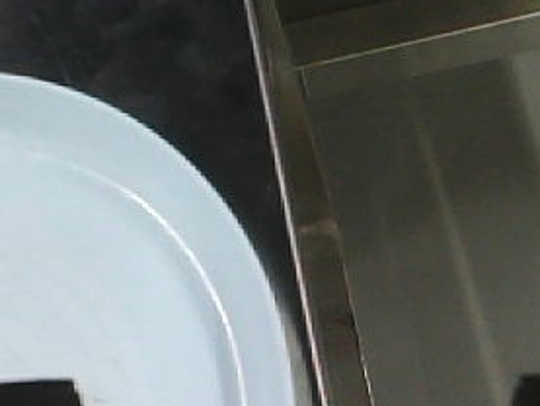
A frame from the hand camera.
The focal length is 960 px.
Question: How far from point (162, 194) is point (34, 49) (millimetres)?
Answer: It's about 67 mm.

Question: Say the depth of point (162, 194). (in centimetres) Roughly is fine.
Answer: Looks like 24 cm.

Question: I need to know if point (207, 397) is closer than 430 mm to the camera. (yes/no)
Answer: yes

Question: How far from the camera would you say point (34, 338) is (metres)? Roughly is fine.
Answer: Looks like 0.24 m.

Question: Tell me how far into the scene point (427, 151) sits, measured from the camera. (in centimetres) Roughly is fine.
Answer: Maybe 110 cm.

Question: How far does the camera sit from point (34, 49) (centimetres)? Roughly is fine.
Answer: Somewhere near 28 cm.

